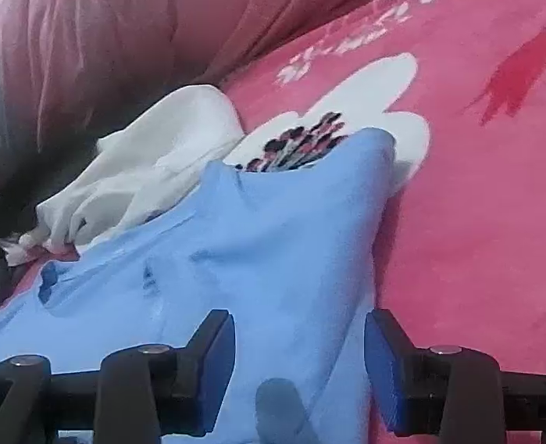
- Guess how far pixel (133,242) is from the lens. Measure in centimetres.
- 41.2 centimetres
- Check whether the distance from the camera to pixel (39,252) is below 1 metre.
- yes
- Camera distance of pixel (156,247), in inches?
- 14.5 inches
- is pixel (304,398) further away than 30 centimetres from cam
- no
